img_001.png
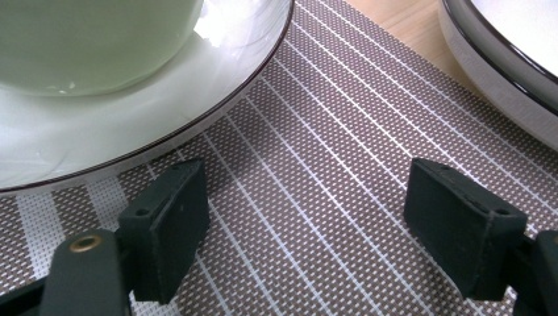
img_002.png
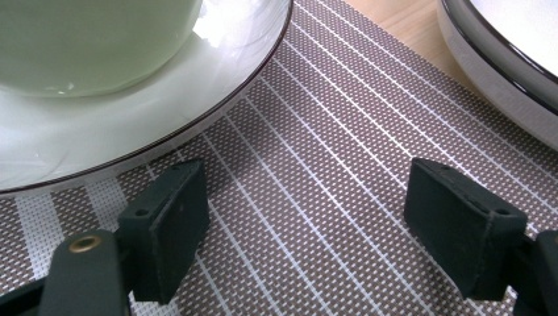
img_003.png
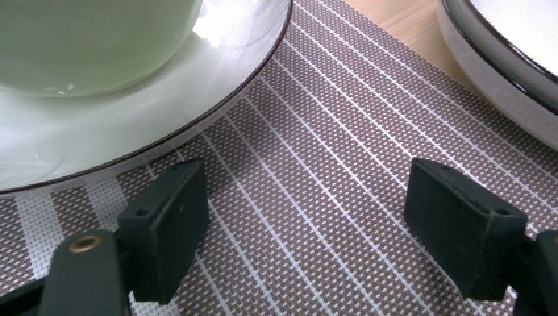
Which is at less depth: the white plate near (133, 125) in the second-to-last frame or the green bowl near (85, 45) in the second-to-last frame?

the green bowl

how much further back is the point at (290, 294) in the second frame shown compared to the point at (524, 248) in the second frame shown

29 millimeters

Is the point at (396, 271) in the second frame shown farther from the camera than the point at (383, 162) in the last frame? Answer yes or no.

no

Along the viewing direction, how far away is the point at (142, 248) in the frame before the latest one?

61 millimeters

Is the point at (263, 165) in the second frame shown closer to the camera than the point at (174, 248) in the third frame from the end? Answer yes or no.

no

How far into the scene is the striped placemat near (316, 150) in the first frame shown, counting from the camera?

119 millimeters

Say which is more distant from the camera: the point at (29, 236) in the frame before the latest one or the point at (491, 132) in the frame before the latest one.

the point at (491, 132) in the frame before the latest one

